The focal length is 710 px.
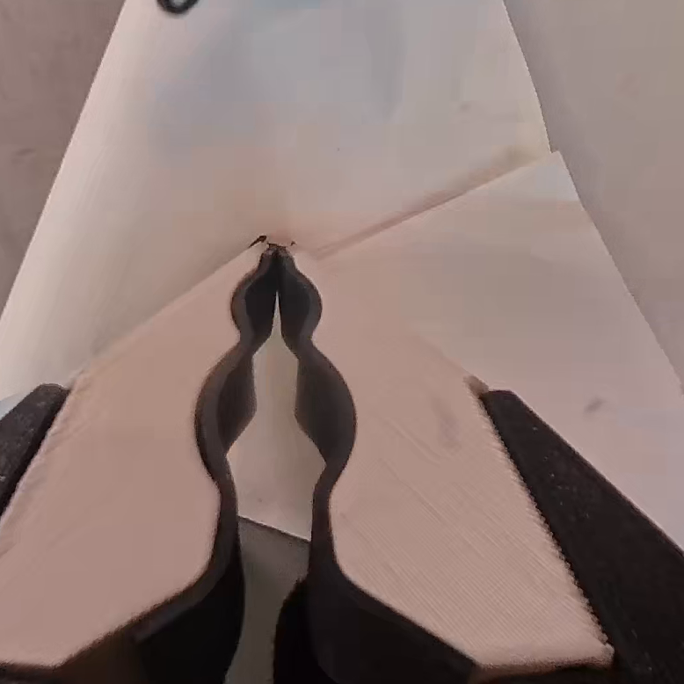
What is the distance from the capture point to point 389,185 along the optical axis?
158mm

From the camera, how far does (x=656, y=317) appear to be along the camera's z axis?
0.165 meters

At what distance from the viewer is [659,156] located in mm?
167

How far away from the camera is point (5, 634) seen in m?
0.064

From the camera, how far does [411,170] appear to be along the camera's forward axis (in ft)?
0.520

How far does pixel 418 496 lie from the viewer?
8.2 centimetres

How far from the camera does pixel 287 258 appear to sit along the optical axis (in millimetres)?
132

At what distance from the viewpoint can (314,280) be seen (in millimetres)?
122

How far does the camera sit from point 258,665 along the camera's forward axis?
0.487ft
